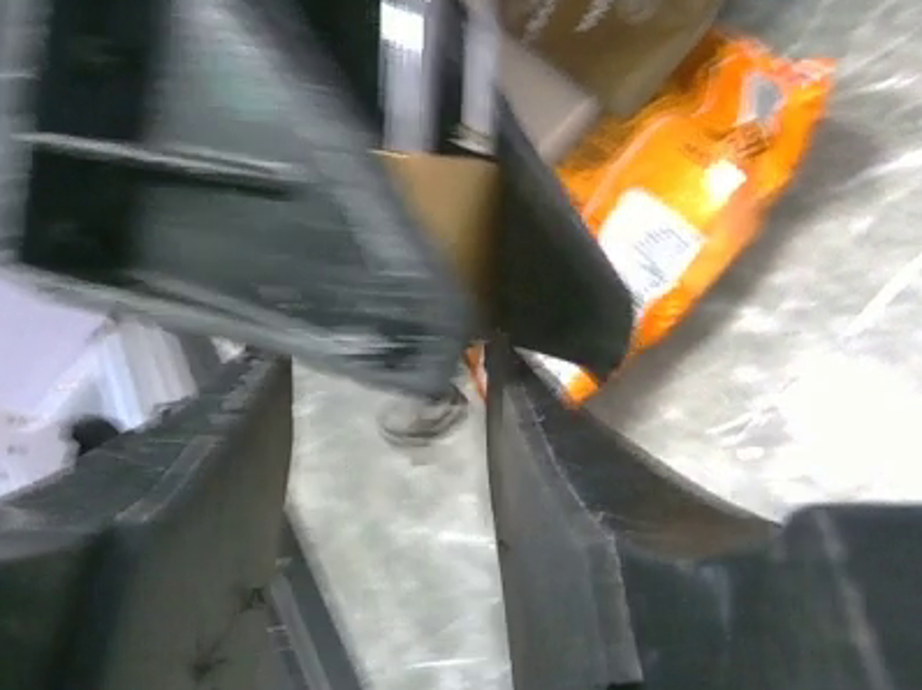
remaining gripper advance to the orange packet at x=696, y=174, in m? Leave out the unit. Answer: 0.270
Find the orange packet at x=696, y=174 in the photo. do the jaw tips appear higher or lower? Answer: lower
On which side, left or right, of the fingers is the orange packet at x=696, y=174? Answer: right
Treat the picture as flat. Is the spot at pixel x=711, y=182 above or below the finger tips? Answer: above
